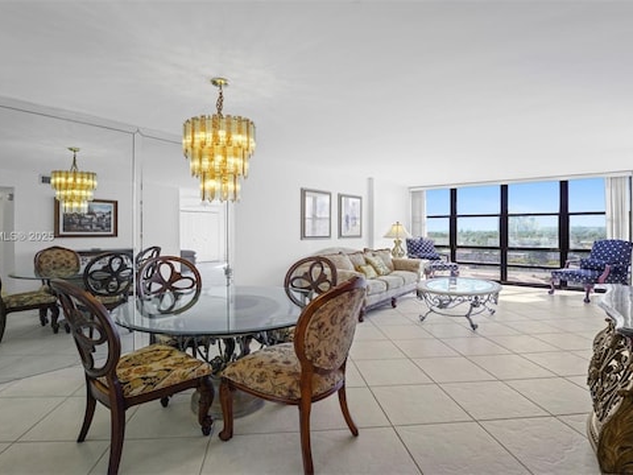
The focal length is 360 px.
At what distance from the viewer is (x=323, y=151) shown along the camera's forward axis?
485cm

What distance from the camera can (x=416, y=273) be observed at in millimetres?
6372

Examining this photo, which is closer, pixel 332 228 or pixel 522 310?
pixel 522 310

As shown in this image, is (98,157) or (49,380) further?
(98,157)

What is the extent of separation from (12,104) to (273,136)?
7.55 feet

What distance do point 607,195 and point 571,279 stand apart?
1821 millimetres

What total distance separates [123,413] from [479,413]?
2063mm

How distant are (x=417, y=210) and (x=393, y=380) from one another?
650 cm

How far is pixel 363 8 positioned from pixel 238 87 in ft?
3.97

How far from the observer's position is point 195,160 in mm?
2545

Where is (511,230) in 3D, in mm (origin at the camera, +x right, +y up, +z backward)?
(4134, 155, -7803)

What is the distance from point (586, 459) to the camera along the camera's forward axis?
187 centimetres

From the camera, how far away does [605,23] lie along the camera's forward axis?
6.40 ft

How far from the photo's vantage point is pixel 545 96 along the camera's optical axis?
9.71 feet

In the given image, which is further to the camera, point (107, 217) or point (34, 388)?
point (107, 217)

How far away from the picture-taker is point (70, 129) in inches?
124

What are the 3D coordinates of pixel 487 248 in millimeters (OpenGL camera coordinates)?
(3765, -247, -8082)

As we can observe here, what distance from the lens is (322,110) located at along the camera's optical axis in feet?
10.6

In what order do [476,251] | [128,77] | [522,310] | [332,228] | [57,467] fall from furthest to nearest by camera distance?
1. [476,251]
2. [332,228]
3. [522,310]
4. [128,77]
5. [57,467]

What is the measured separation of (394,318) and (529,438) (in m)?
2.76

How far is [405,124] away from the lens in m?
3.71

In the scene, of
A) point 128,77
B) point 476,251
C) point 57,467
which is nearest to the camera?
point 57,467

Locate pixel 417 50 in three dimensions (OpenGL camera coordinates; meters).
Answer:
(0.61, 1.13, -2.20)
